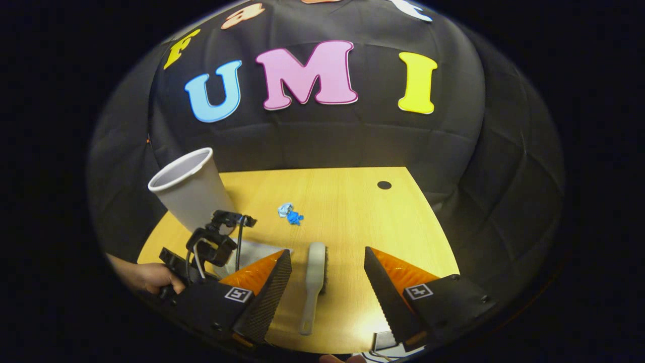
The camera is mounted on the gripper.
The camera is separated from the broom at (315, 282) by 0.259 m.
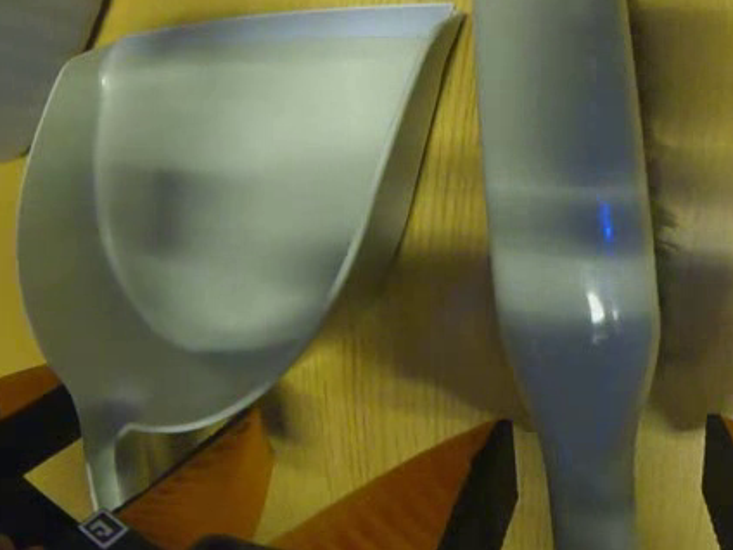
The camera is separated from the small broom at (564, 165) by 0.098 m.
